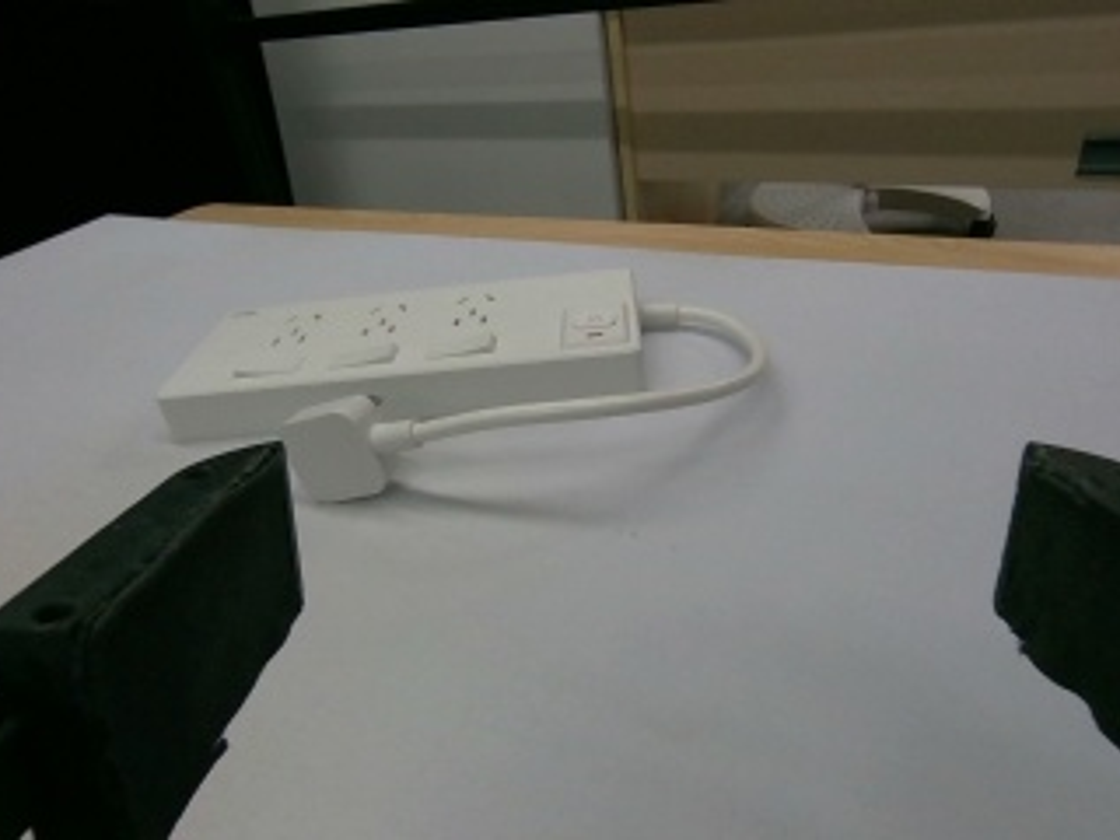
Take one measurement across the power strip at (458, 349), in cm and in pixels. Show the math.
Physical size: about 21.1 cm
Edges: (167, 381), (637, 330)
Apparent size = sqrt((637 - 167)^2 + (381 - 330)^2) = 473 px
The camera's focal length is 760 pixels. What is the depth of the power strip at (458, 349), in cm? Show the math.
Distance = focal length * physical size / apparent size = 760 * 21.1 / 473 = 33.9 cm
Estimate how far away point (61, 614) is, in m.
0.061
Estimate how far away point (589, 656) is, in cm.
21.4
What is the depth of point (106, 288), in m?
0.532
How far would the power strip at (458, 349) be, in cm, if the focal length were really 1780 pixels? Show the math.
Distance = focal length * physical size / apparent size = 1780 * 21.1 / 473 = 79.4 cm
